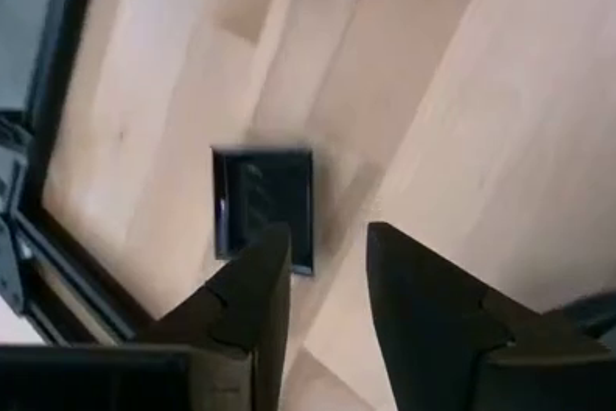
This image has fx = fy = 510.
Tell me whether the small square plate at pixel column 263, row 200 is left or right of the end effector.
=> left
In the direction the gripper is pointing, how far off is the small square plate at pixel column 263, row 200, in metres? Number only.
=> 0.152
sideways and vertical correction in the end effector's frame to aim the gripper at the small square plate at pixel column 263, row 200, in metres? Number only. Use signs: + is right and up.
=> -0.013, -0.058
